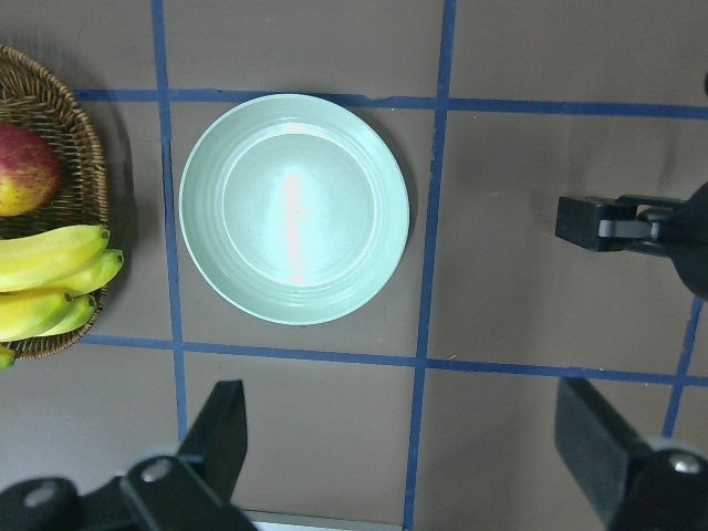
How far must the jaws travel forward to reach the level of the pale green plate at (293, 198)? Answer in a sentence. The approach depth from the fingertips to the pale green plate at (293, 198) is about 30.5 cm.
Determine whether the gripper is lined up with the pale green plate at (293, 198) to a tolerance of 4.3 cm. Yes or no? no
